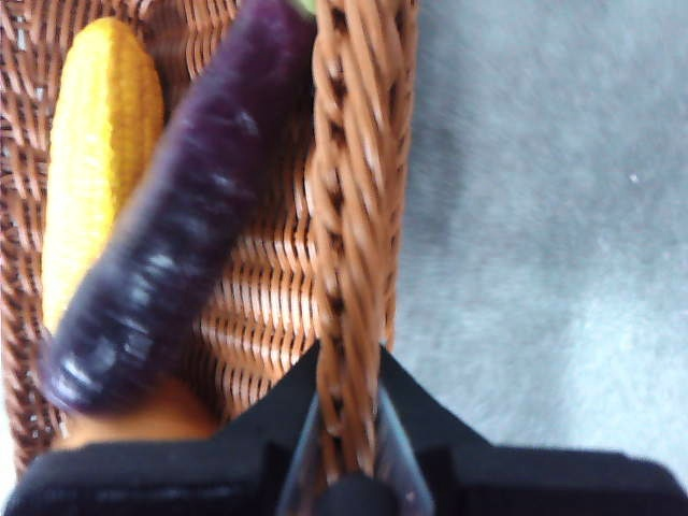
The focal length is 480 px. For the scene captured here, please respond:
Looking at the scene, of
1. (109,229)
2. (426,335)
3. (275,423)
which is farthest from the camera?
(426,335)

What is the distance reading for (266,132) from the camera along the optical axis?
0.14m

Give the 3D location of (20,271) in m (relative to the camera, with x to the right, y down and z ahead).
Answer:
(-0.140, 0.006, 0.205)

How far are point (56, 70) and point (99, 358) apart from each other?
0.421 feet

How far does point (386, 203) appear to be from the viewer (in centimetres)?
9.6

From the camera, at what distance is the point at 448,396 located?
0.18 meters

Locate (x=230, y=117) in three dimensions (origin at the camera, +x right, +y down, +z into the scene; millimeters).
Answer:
(-33, -38, 133)

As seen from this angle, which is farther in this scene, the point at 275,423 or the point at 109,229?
the point at 109,229

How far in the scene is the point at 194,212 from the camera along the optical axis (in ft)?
0.44

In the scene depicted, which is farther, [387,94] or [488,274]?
[488,274]

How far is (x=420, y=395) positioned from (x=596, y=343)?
0.269ft

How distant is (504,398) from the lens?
170 millimetres

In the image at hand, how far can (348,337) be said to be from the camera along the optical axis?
0.321ft

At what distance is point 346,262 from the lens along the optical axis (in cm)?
9.6

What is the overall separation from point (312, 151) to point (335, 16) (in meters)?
0.06

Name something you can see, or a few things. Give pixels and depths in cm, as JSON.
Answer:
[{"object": "yellow corn", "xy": [98, 141], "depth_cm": 15.9}, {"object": "purple eggplant", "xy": [184, 226], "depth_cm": 13.5}]

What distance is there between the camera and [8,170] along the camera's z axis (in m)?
0.20

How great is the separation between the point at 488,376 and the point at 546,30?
11.5cm
